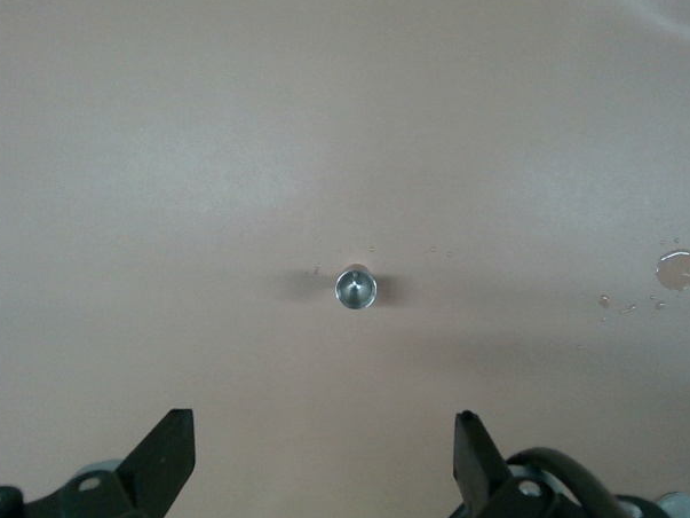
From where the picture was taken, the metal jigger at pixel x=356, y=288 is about 58.2 cm away.
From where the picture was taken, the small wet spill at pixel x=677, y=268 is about 62.5 cm away.
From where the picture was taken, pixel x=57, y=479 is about 67.2 cm away.
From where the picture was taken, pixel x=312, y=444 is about 65.9 cm away.
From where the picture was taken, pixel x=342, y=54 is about 61.1 cm away.
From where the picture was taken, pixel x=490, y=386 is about 64.6 cm away.
